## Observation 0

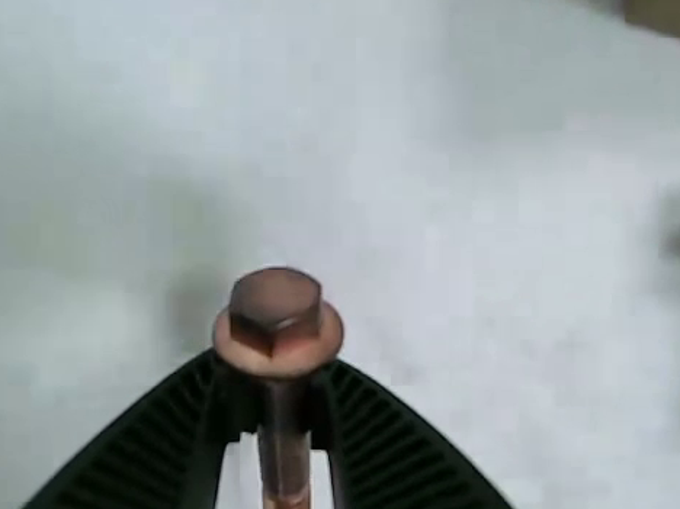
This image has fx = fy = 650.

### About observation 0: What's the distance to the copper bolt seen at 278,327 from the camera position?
110 mm.

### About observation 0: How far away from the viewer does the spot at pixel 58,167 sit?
128 mm.

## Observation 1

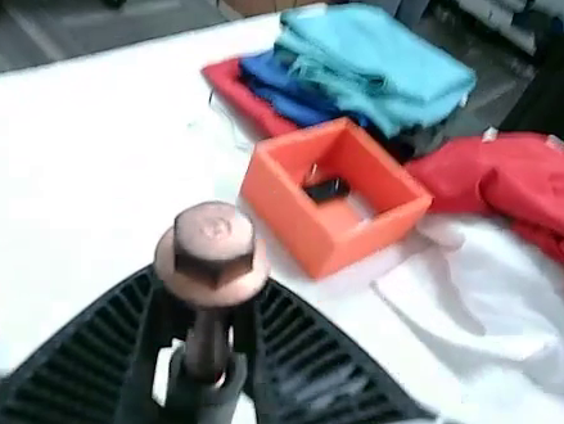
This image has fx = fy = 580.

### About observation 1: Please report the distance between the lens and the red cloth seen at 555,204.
430 mm.

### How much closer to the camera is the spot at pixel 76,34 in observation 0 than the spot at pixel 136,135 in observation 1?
352 mm.

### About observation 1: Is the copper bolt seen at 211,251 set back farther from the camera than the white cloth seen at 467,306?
No.

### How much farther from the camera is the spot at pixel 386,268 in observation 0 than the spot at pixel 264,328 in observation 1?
33 mm.

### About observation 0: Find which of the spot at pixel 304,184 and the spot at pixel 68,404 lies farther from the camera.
The spot at pixel 68,404.

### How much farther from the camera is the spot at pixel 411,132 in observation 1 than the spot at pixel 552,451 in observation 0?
344 mm.

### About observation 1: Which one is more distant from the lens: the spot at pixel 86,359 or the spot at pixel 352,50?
The spot at pixel 352,50.

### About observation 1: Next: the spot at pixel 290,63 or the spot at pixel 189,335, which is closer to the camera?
The spot at pixel 189,335.

